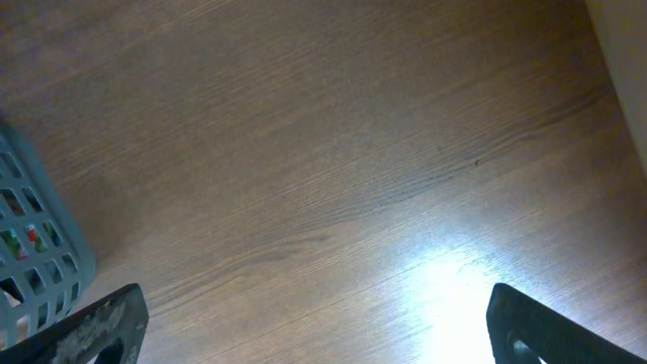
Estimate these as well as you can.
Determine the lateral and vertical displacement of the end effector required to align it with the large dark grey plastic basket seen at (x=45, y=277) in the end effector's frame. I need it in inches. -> Left: 9.2in, down: 4.6in
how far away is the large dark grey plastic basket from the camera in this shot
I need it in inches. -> Approx. 10.8in
